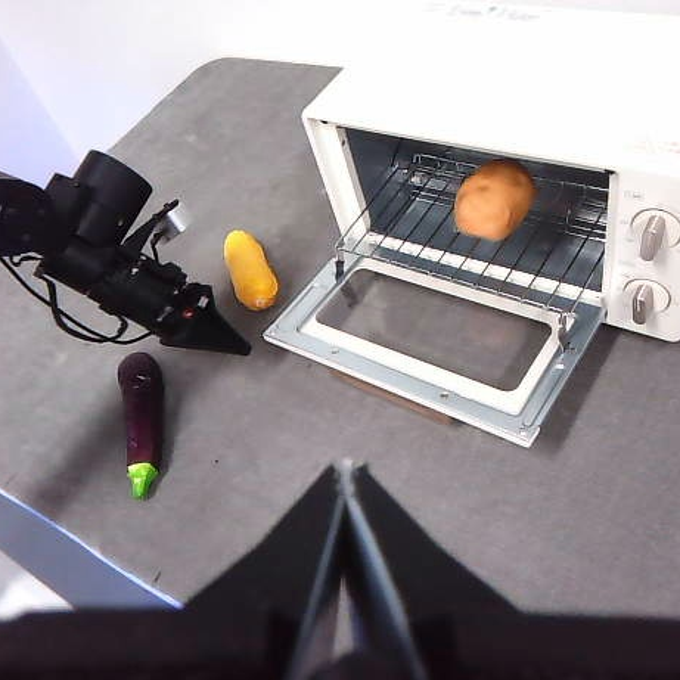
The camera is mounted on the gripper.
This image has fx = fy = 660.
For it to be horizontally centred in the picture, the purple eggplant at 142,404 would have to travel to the right.
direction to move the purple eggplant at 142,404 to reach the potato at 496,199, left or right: right
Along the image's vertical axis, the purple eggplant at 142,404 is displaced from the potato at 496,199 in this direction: down.
